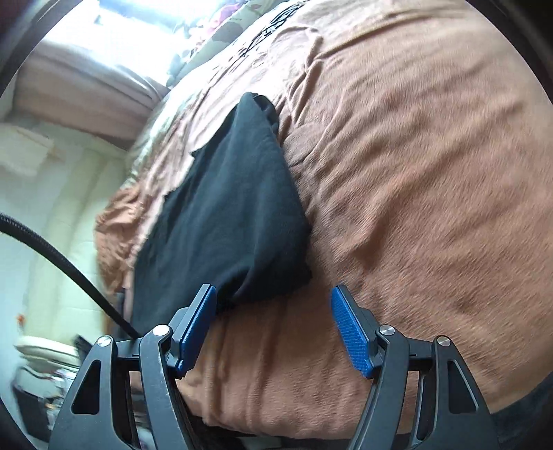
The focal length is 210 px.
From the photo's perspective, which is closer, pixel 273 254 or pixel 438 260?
pixel 438 260

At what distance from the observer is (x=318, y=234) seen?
15.9cm

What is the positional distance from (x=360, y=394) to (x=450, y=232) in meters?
0.106

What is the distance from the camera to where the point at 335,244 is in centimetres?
14.5

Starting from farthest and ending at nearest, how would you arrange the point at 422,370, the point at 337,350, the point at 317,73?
1. the point at 317,73
2. the point at 337,350
3. the point at 422,370

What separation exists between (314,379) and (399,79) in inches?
9.85

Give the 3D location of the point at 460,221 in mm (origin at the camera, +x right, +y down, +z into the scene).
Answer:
(98, -7, 87)

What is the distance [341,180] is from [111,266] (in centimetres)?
107.5

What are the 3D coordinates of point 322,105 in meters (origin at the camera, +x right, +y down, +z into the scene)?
(0.051, -0.139, 0.208)

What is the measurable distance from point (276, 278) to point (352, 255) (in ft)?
0.175

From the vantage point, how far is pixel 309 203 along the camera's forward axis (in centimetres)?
17.5

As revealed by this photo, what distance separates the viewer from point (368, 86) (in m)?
0.164

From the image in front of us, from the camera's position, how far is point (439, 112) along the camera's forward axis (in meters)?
0.106

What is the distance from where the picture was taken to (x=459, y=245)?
0.086m

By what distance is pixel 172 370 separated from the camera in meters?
0.061

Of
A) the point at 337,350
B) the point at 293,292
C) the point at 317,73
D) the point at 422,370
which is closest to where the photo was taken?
the point at 422,370

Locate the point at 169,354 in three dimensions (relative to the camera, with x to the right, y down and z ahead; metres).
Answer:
(-0.040, 0.045, 0.068)

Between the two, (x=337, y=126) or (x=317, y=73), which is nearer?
(x=337, y=126)

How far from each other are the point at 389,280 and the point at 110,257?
1111 millimetres

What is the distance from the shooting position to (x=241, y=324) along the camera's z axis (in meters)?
0.185

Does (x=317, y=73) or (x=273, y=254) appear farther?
(x=317, y=73)

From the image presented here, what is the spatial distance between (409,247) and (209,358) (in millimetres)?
212

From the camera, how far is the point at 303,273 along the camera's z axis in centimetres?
15.1
